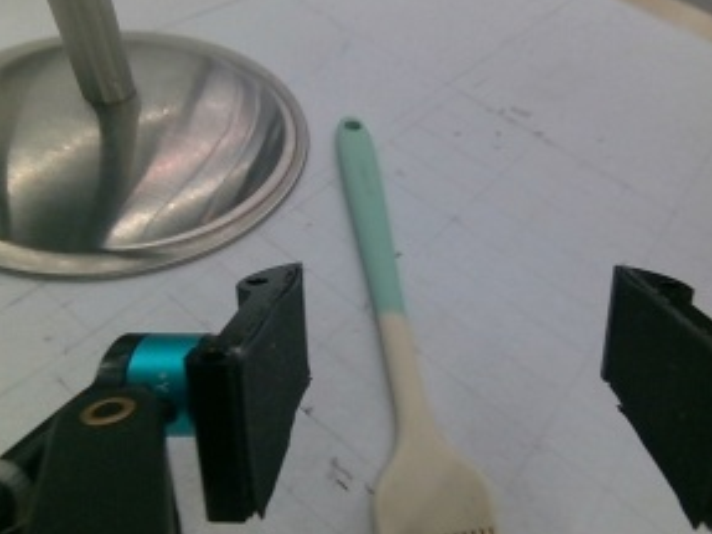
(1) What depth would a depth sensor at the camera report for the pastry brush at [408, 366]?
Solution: Approximately 170mm.
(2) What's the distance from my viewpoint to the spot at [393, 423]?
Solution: Approximately 159mm.
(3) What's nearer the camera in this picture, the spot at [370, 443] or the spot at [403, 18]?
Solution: The spot at [370, 443].
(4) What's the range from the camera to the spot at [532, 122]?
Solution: Approximately 263mm.
